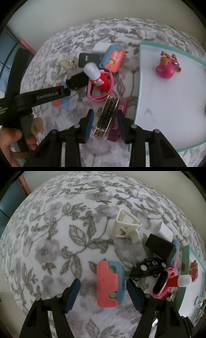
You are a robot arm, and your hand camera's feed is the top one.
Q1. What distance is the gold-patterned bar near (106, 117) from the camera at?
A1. 12.9 cm

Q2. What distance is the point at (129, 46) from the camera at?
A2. 19.2 cm

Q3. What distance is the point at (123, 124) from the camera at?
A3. 8.2 cm

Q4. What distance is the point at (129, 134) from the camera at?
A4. 6.9 cm

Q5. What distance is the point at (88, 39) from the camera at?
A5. 25.9 cm

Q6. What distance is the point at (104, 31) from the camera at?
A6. 25.3 cm

